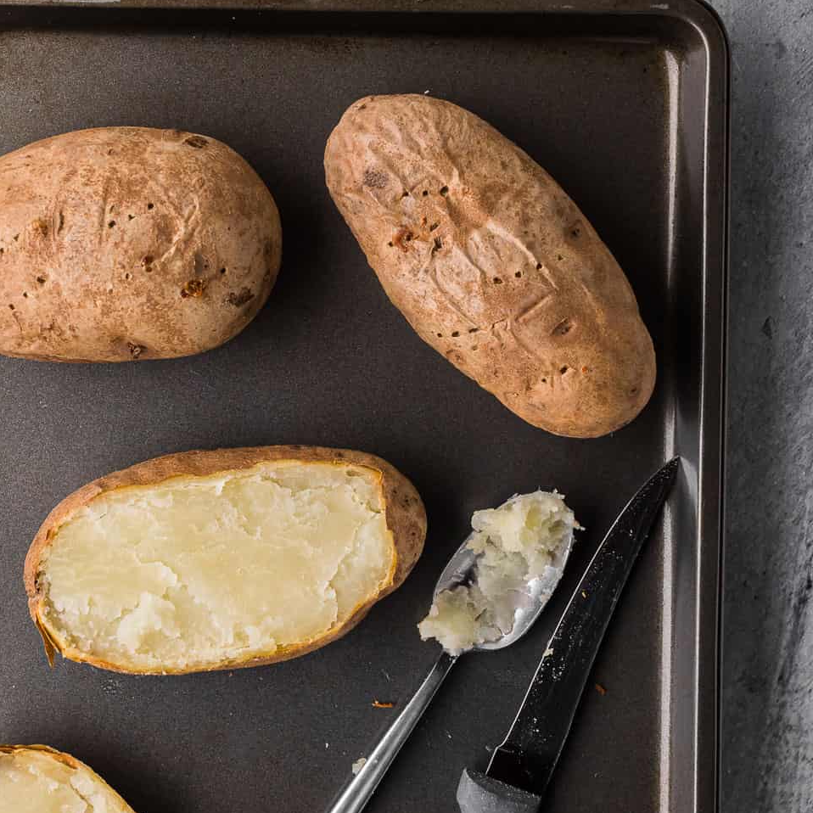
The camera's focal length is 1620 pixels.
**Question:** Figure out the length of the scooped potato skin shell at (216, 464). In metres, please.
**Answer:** 0.114 m

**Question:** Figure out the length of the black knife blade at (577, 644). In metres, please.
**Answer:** 0.108 m

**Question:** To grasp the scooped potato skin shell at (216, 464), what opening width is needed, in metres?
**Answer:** 0.063 m

